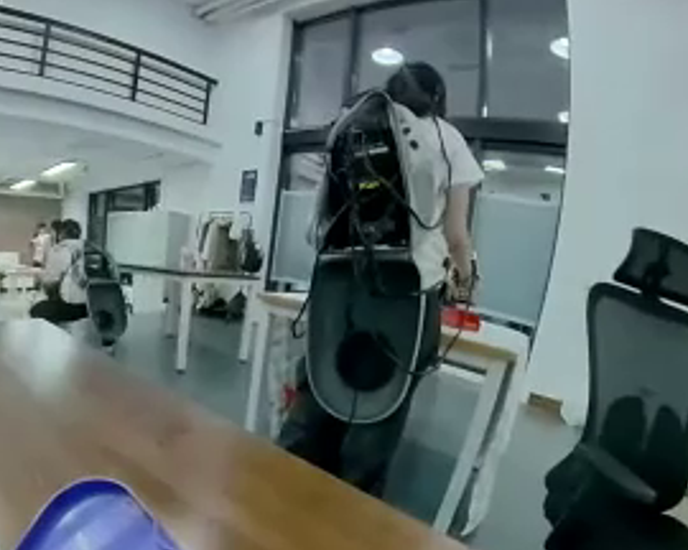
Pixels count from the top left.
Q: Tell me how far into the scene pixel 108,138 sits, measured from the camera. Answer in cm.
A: 406.2 cm
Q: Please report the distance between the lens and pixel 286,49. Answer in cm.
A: 487.0 cm
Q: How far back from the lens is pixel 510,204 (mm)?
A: 3900 mm
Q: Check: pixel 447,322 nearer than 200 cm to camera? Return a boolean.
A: True
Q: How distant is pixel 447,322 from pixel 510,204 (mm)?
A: 2872 mm
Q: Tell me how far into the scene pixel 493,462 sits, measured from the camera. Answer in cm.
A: 116.3 cm
